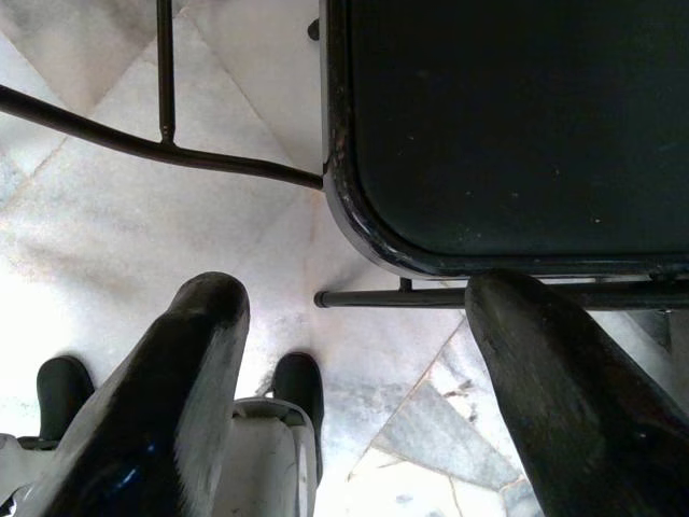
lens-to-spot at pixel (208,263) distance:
25.3 in
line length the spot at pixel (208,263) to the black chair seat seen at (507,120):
19.6 in
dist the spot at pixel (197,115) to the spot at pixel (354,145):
19.3 in
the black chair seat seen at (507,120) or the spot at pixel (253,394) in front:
The black chair seat seen at (507,120)
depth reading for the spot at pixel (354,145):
9.7 in
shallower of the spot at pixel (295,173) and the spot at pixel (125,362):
The spot at pixel (125,362)
